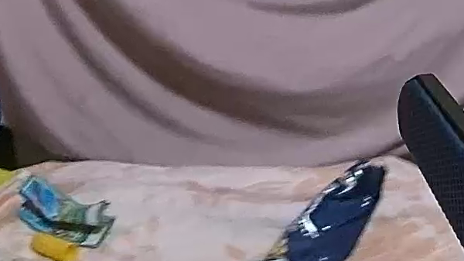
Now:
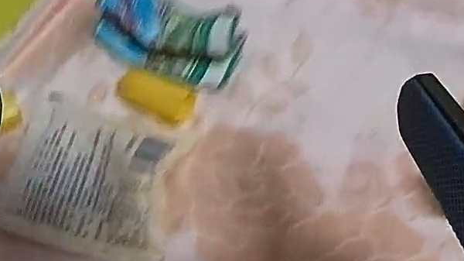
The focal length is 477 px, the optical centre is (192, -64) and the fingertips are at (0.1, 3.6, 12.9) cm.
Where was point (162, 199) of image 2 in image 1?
out of view
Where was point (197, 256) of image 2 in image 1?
out of view
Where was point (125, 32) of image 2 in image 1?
[37, 214]
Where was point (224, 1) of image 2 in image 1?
[101, 198]
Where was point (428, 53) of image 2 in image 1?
[242, 224]
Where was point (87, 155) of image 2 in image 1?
out of view
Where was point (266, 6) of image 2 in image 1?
[130, 202]
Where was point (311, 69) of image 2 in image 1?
[158, 236]
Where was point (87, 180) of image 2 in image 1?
out of view
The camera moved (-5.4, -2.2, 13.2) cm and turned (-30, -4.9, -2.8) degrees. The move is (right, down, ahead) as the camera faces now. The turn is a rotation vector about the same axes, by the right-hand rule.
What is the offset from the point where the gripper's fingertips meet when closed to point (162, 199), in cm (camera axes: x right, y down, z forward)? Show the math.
In image 1: out of view, so can't triangulate
Estimated depth ≈ 14.7 cm
Right of the camera ≈ -1.0 cm
Down from the camera ≈ 9.1 cm
From the fingertips = (right, down, depth) - fingertips = (-1.0, 9.1, 14.7) - (0.1, 3.6, 12.9) = (-1.1, 5.5, 1.8) cm
Between the fingers? no
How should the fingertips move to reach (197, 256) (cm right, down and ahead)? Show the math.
In image 1: out of view, so can't triangulate
Estimated depth ≈ 12.7 cm
Right of the camera ≈ 0.2 cm
Down from the camera ≈ 10.2 cm
From the fingertips = (right, down, depth) - fingertips = (0.2, 10.2, 12.7) - (0.1, 3.6, 12.9) = (0.1, 6.6, -0.2) cm
Between the fingers? no
